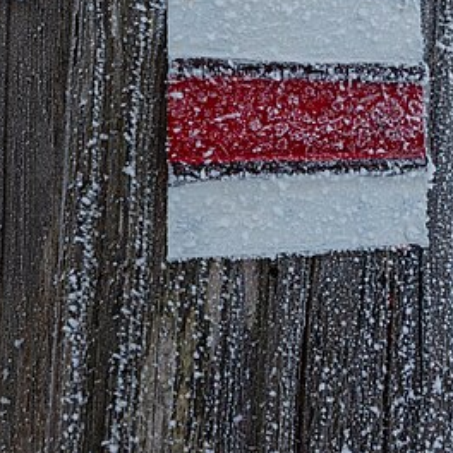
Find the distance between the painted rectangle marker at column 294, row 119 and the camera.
0.380 meters
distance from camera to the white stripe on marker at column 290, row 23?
0.381 meters
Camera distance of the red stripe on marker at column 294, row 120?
0.380 meters
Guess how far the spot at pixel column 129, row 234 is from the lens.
0.375 meters
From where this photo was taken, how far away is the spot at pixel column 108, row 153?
0.377 meters
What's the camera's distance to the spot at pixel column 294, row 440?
0.384 meters
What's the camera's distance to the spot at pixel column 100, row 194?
0.376 meters
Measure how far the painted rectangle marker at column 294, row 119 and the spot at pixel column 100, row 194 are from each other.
0.077 meters
